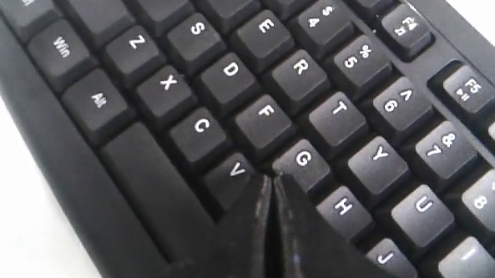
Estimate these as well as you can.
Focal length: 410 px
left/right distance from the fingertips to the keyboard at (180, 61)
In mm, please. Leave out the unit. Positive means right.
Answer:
-30
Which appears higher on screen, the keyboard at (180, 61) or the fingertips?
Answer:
the keyboard at (180, 61)
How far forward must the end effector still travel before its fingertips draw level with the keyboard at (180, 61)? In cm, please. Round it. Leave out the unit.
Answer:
4
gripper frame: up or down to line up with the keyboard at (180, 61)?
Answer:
up
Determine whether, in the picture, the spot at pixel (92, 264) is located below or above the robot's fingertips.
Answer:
below
